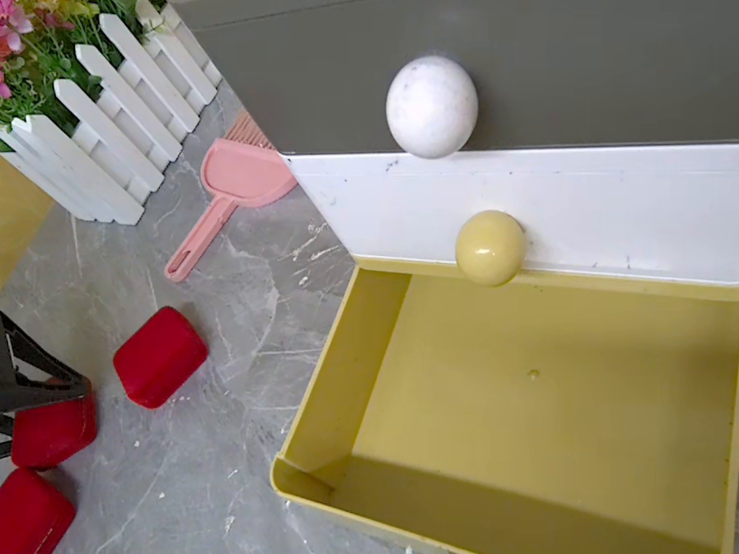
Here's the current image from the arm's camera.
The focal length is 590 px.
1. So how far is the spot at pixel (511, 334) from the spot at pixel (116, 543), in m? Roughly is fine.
0.28
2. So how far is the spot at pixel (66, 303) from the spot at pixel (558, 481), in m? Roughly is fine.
0.44
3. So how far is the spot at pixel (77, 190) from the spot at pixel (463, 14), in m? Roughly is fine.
0.46
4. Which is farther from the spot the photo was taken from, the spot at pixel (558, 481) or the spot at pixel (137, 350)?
spot at pixel (137, 350)
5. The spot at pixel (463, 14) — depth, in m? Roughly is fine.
0.17
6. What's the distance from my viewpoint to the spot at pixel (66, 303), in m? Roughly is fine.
0.53
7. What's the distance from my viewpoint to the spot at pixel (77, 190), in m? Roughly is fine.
0.54
